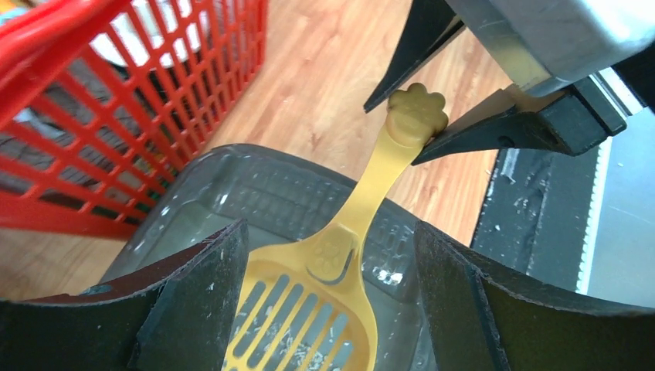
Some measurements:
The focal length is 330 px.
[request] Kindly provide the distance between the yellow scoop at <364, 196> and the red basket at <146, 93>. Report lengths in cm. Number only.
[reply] 16.0
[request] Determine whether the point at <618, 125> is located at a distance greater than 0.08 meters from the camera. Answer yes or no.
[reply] Yes
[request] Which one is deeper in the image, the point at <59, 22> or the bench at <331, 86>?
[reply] bench at <331, 86>
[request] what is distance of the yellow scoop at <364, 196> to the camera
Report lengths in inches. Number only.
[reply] 7.7
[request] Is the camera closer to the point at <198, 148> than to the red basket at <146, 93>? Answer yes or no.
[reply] No
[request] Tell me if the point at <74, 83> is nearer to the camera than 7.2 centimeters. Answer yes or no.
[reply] No
